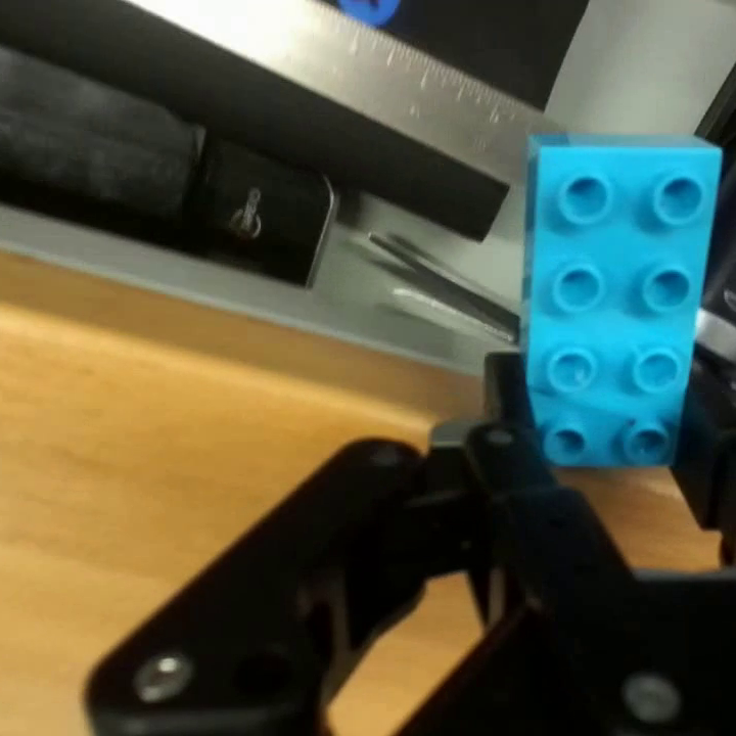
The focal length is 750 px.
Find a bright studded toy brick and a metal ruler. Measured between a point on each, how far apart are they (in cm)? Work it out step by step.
Bright studded toy brick: at (621, 187), depth ≈ 13.8 cm
Metal ruler: at (293, 37), depth ≈ 26.2 cm
Difference across the image ≈ 12.1 cm
Depth difference = 26.2 - 13.8 = 12.4 cm
Distance = √(difference across the image² + depth difference²) = √(12.1² + 12.4²) = 17.3 cm
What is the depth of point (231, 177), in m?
0.288
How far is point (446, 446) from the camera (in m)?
0.129
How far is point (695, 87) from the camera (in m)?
0.300
